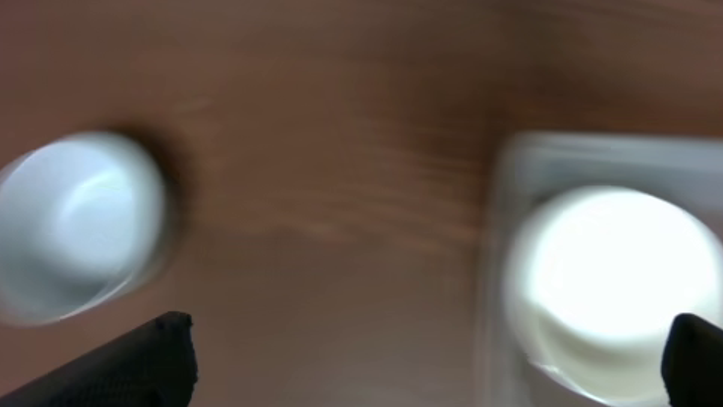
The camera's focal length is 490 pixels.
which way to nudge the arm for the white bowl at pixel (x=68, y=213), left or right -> left
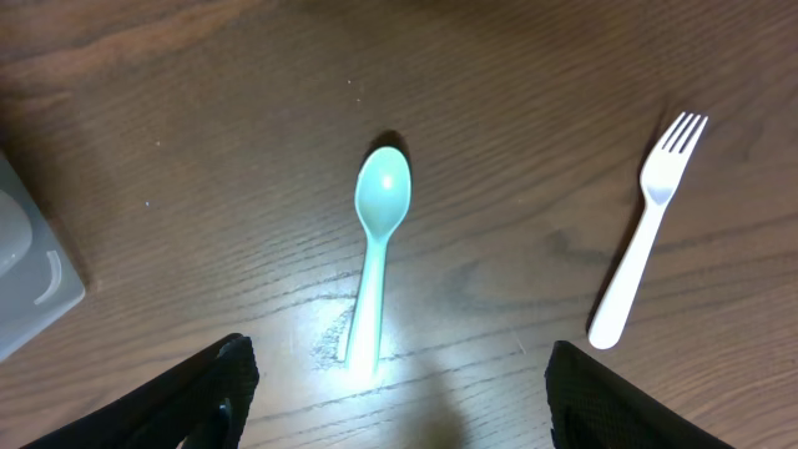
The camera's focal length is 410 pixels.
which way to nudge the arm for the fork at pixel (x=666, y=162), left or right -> right
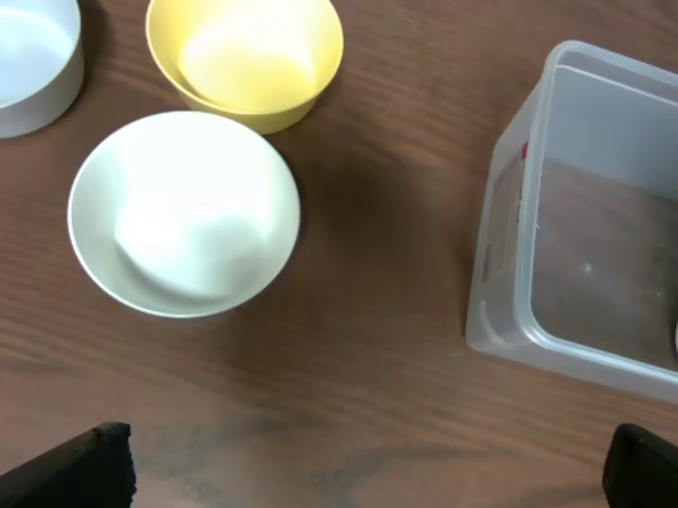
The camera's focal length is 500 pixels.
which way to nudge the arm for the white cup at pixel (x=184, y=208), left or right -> left
